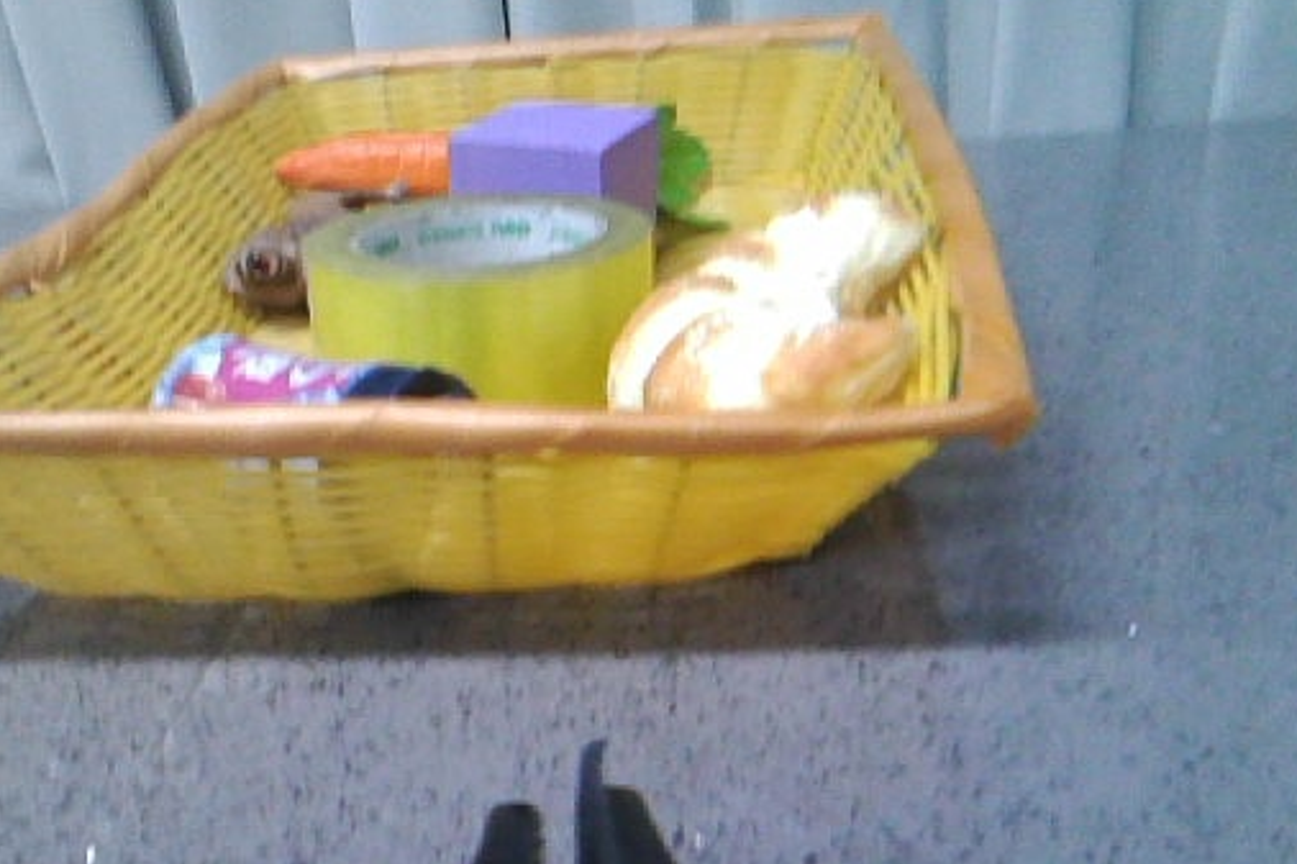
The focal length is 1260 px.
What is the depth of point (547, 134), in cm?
45.3
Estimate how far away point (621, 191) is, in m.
0.450
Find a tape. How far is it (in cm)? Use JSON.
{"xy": [506, 290], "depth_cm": 35.7}
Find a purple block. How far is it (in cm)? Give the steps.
Location: (534, 144)
Opposite edges: (451, 149), (656, 159)
Span in pixels = √((656 - 451)² + (159 - 149)²) = 205 px
Real span ≈ 7.6 cm
Distance from the camera = focal length × real span / span in pixels = 1260 × 7.6 / 205 = 46.7 cm
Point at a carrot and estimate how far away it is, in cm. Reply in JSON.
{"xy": [375, 157], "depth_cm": 54.4}
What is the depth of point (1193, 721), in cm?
24.9
